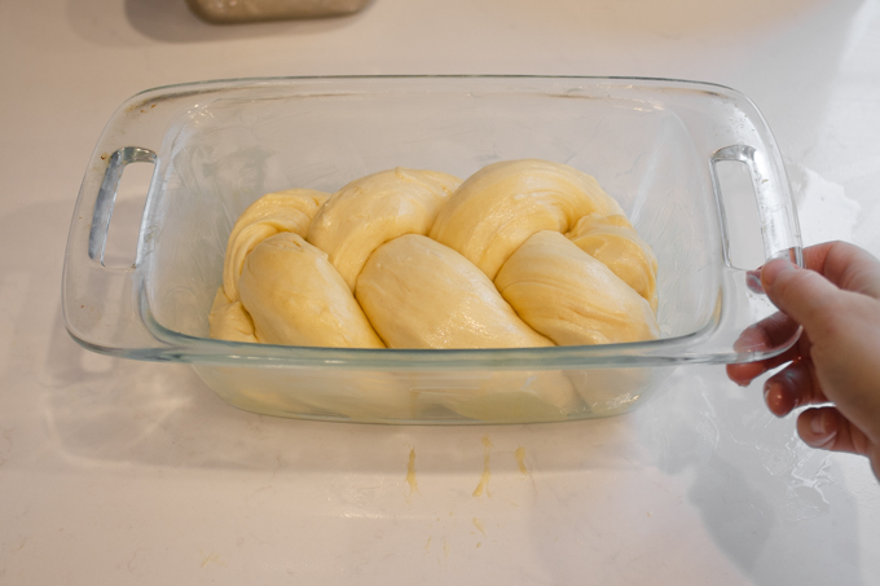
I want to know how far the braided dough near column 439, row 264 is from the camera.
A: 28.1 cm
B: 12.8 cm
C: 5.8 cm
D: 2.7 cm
A: 28.1 cm
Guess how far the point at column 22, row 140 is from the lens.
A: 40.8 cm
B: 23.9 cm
A: 40.8 cm
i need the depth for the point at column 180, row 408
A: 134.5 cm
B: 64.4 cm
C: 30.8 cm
C: 30.8 cm
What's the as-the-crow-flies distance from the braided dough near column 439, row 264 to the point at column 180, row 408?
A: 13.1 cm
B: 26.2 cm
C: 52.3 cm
A: 13.1 cm
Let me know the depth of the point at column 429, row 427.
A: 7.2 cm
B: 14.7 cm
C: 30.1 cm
C: 30.1 cm
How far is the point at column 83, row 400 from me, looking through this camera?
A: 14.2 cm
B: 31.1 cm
B: 31.1 cm
